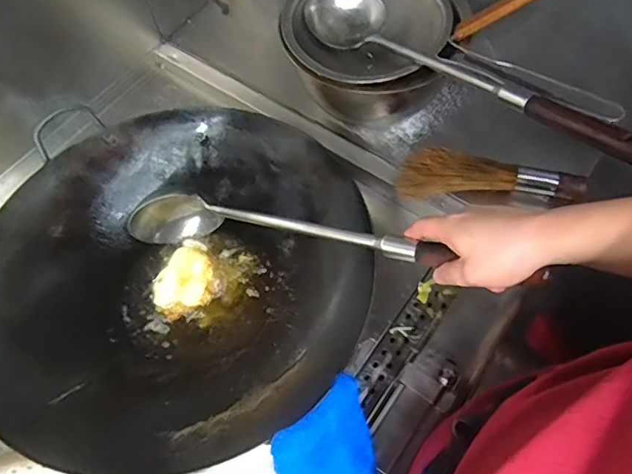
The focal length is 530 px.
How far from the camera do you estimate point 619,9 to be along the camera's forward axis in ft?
2.481

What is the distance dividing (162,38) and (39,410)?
0.724 m

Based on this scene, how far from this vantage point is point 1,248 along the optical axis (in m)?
0.684

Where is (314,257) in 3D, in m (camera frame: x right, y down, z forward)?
(-0.002, 0.029, 0.747)

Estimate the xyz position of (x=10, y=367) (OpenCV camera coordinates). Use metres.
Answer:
(-0.352, 0.150, 0.616)

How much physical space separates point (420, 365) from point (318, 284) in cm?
17.1

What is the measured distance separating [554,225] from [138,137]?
596mm

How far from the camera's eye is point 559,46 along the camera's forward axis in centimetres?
88.1

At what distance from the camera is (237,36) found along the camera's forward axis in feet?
3.464

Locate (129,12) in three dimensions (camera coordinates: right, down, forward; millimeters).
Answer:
(-379, -456, 1061)

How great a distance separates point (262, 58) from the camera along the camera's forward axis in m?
1.021

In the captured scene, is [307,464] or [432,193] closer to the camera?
[307,464]

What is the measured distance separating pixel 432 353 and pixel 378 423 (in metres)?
0.121

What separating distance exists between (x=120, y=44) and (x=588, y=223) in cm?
99.0

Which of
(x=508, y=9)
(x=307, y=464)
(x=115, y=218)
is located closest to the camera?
(x=307, y=464)

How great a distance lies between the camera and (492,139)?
95.8 centimetres

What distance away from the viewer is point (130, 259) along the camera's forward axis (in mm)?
790

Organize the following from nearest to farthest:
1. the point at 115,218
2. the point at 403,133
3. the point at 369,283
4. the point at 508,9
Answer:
the point at 369,283, the point at 508,9, the point at 115,218, the point at 403,133

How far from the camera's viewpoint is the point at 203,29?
1.061 metres

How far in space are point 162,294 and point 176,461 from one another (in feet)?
0.906

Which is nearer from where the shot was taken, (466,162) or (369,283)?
(369,283)

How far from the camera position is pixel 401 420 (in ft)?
2.078

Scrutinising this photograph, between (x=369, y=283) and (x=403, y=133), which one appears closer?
(x=369, y=283)
